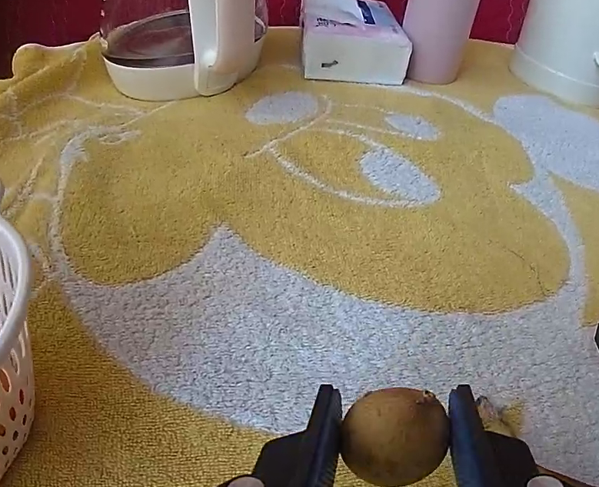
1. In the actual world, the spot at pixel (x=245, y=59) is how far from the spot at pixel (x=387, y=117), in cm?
11.5 centimeters
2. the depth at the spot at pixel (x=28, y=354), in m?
0.137 meters
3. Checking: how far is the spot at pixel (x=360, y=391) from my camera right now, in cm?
18.1 centimeters
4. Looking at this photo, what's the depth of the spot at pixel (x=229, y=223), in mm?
255 millimeters
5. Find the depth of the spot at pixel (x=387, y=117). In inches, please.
13.4 inches
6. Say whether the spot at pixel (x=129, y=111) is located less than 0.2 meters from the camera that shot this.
No
